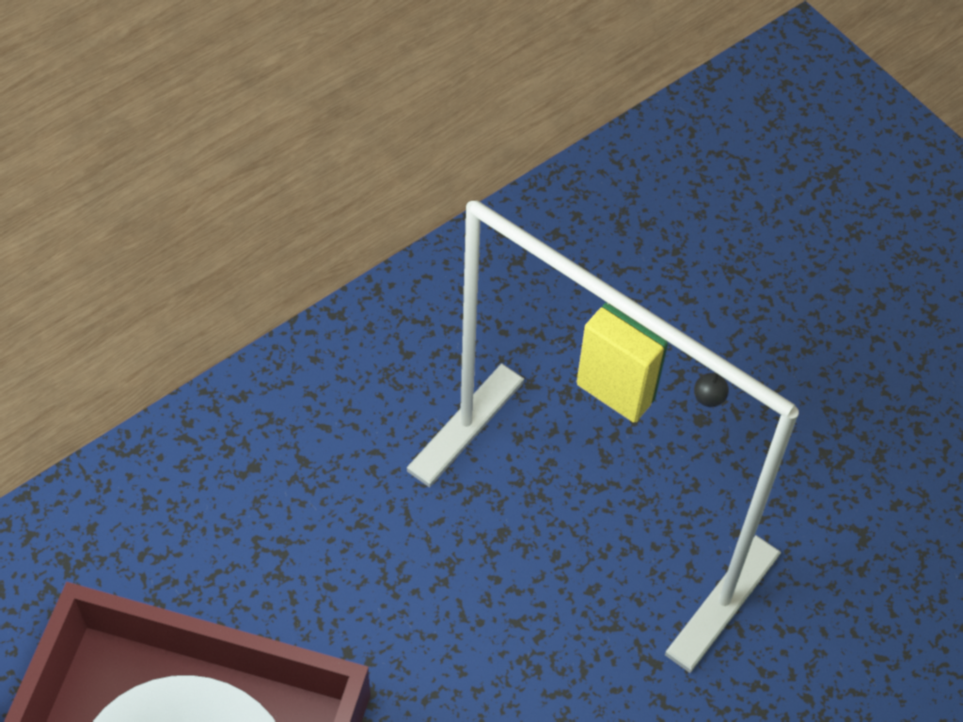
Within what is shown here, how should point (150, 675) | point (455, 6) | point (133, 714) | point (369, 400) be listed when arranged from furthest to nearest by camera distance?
point (455, 6) → point (369, 400) → point (150, 675) → point (133, 714)

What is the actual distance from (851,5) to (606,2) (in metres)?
0.42

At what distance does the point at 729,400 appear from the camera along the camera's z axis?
1894 millimetres

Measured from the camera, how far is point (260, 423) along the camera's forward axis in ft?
6.12

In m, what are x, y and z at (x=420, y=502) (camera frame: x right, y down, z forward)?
(-0.062, 0.145, 1.823)

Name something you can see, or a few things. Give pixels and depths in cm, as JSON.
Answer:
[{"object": "sponge", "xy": [621, 362], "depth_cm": 149.5}]

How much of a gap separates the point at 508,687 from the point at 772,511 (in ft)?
1.09

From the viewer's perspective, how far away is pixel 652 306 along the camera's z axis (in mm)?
1954

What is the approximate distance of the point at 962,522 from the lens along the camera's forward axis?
71.90 inches

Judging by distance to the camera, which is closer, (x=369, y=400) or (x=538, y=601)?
(x=538, y=601)

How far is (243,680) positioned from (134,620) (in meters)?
0.12

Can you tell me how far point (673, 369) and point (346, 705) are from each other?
0.53 metres

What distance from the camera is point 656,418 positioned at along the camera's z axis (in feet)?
6.17

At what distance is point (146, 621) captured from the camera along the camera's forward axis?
5.505 feet

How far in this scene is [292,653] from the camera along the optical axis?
165.6cm

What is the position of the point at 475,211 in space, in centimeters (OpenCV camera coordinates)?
(-0.5, -12.8, 152.8)

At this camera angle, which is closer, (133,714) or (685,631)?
(133,714)

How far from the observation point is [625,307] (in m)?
1.48
